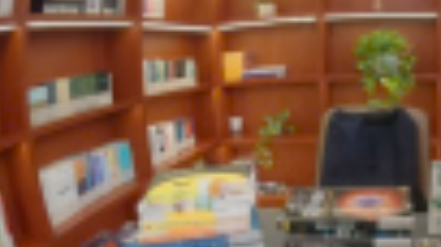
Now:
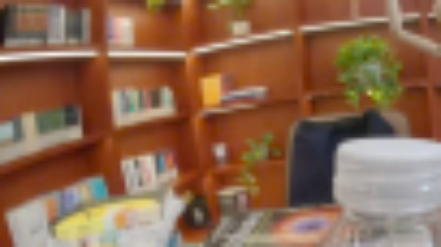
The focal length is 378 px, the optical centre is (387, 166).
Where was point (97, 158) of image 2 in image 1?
[123, 123]
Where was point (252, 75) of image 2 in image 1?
[274, 55]
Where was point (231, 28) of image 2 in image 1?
[257, 8]
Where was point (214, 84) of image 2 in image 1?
[235, 60]
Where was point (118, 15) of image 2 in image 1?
out of view
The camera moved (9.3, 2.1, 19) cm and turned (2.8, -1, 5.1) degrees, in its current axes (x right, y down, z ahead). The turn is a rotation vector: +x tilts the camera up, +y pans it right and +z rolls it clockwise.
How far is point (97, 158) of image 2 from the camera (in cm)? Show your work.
In image 1: (123, 123)
Lens distortion: too large to triangulate
Depth ≈ 156.9 cm
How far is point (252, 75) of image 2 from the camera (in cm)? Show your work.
In image 1: (274, 55)
Lens distortion: too large to triangulate
Depth ≈ 251.8 cm
